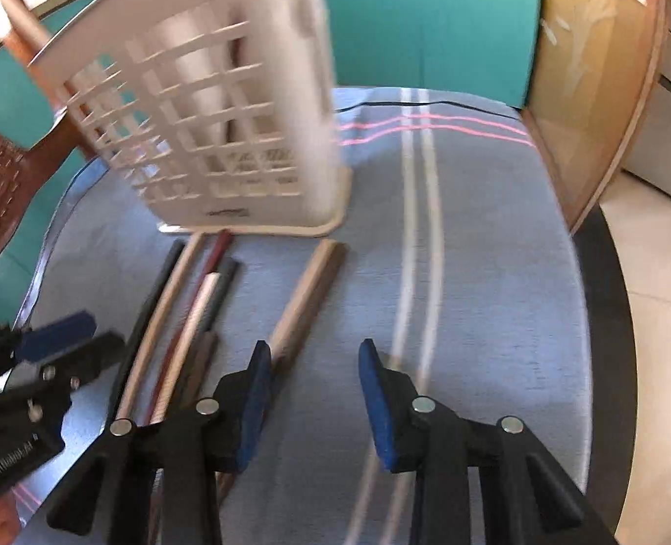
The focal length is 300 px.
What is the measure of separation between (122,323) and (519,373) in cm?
22.3

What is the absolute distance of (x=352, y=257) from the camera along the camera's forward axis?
0.16 m

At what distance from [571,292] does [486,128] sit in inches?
5.25

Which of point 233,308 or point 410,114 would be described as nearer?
point 233,308

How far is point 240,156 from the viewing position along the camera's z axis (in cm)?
13.2

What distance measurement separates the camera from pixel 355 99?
219 millimetres

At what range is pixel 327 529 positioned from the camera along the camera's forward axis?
9.0cm

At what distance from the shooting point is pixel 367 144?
197 millimetres

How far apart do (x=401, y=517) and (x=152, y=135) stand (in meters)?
0.21

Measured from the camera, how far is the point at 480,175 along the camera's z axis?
0.17 meters

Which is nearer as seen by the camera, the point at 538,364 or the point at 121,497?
the point at 121,497

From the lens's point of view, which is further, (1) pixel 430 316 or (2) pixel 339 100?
(2) pixel 339 100

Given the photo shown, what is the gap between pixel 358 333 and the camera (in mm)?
138

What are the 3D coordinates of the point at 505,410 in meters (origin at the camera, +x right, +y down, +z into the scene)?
(0.072, 0.057, 0.103)

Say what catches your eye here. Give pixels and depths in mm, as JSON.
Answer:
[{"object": "white slotted utensil basket", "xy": [222, 125], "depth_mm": 116}]

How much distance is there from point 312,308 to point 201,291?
0.07 metres

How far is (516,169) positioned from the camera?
164mm

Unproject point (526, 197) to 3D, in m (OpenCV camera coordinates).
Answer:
(0.116, -0.045, 0.152)
